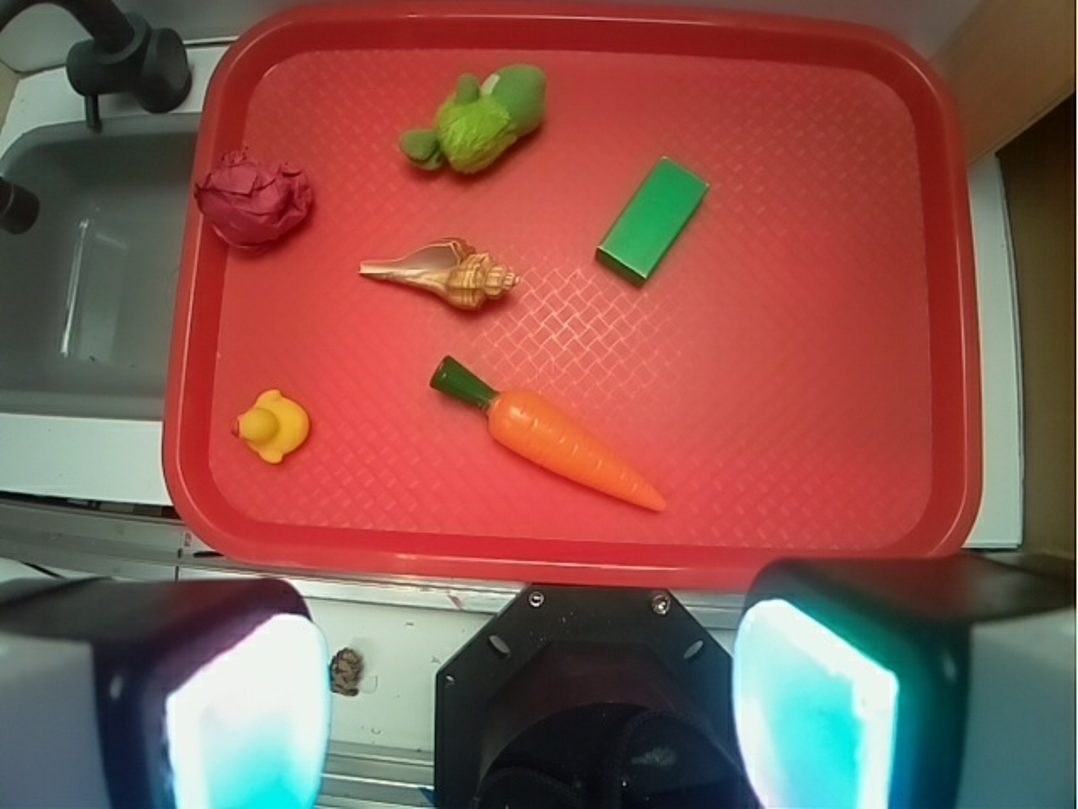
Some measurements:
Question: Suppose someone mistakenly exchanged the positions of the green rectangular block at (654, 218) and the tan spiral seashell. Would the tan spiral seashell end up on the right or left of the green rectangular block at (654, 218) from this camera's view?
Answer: Right.

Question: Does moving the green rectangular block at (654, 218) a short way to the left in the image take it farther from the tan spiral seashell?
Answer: No.

